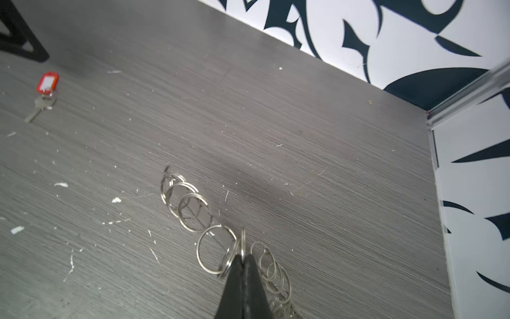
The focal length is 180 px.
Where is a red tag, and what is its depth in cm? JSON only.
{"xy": [48, 81], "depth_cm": 30.9}
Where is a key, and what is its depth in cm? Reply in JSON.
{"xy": [45, 102], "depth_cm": 29.2}
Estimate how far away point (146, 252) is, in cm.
23.0
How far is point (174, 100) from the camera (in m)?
0.340
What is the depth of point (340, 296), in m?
0.250
